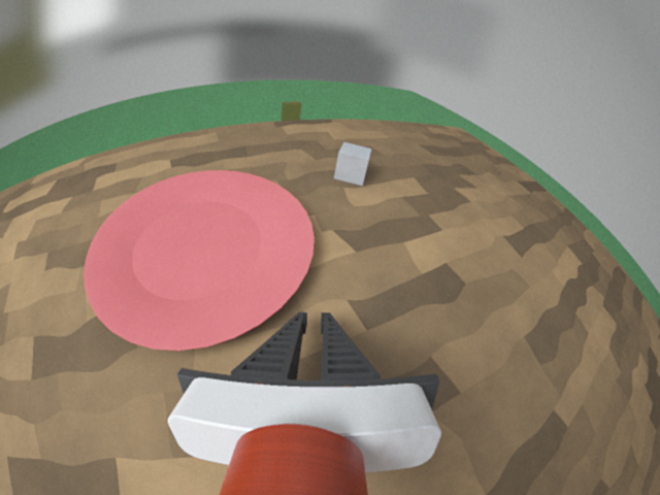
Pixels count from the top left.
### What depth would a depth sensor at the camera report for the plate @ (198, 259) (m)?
Around 0.21 m.

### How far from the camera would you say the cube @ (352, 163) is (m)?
Around 0.32 m.

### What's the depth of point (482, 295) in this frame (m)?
Around 0.24 m.

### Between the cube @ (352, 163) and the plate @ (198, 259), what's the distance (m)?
Around 0.21 m.

